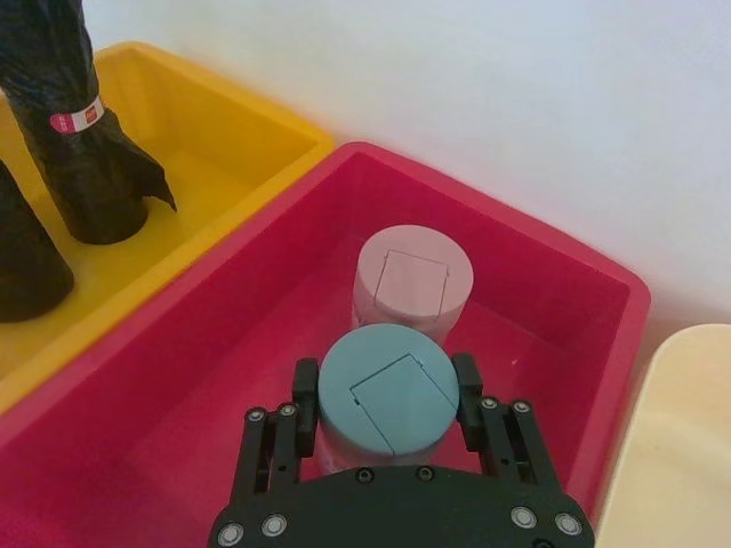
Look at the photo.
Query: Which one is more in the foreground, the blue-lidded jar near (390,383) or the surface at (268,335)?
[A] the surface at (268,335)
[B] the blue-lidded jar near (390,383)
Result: B
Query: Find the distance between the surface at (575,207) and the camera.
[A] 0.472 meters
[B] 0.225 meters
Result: B
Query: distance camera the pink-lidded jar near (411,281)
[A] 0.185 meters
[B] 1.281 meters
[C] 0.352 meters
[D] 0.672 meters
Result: A
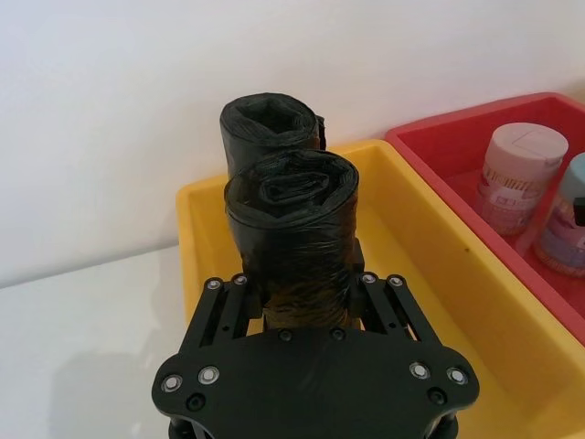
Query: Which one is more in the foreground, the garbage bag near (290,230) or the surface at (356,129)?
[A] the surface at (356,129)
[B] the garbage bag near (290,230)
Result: B
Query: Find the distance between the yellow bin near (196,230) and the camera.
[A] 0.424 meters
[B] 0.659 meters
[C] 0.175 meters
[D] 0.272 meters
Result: D
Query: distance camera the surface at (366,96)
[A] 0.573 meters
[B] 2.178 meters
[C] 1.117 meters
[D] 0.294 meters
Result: D
